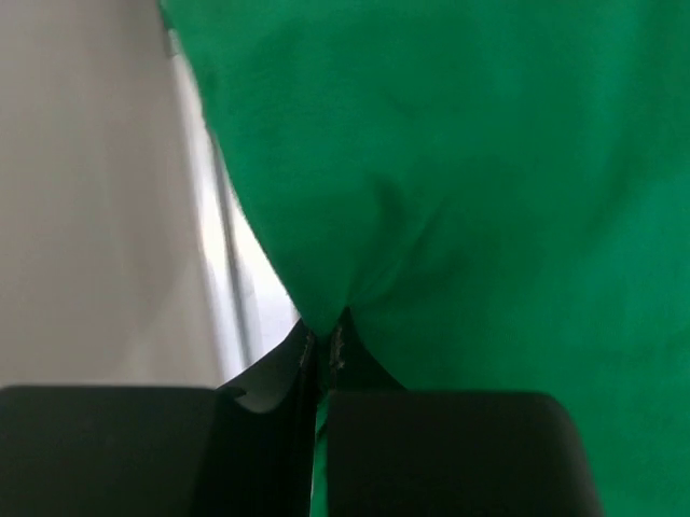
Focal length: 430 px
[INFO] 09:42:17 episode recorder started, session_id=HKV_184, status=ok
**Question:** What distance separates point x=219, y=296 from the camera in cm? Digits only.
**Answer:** 20.2

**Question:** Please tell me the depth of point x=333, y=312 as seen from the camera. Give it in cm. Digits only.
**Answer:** 13.2

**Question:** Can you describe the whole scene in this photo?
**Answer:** A dark gripper at the bottom of the view is pinching a large piece of green fabric that fills most of the right side. On the left is a blurry, pale grey-beige surface, with a bright, shiny strip running between it and the fabric.

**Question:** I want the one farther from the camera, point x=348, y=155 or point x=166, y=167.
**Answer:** point x=166, y=167

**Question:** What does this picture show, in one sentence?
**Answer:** It shows a close-up of black gripper fingers holding a green cloth in front of a pale, blurry background.

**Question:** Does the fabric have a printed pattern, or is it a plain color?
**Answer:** It is plain, with only soft folds and creases showing.

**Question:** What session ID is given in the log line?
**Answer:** The session ID is HKV_184.

